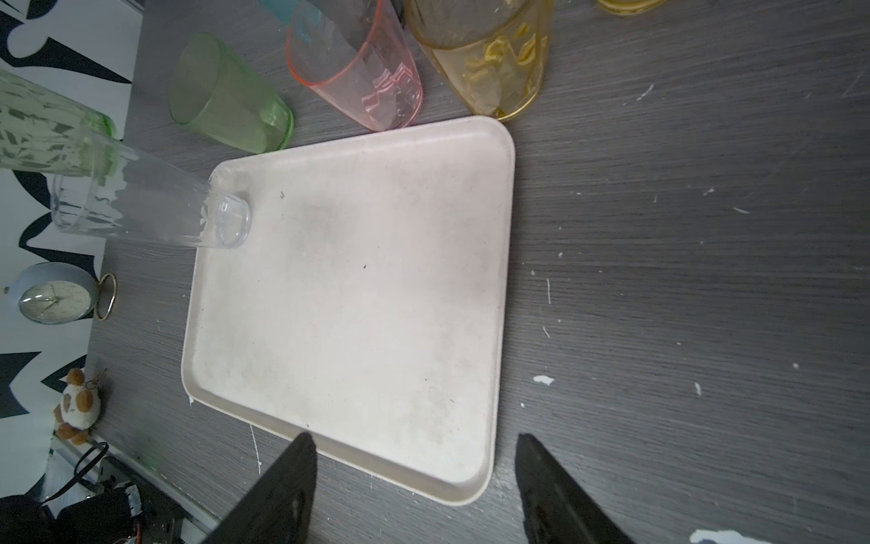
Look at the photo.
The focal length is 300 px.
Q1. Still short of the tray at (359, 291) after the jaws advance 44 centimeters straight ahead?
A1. No.

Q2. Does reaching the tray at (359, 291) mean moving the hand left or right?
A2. left

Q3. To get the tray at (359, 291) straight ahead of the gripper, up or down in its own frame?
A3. Down.

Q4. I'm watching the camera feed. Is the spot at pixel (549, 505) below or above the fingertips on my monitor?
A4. Below.

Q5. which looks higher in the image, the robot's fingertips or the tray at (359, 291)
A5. The tray at (359, 291).

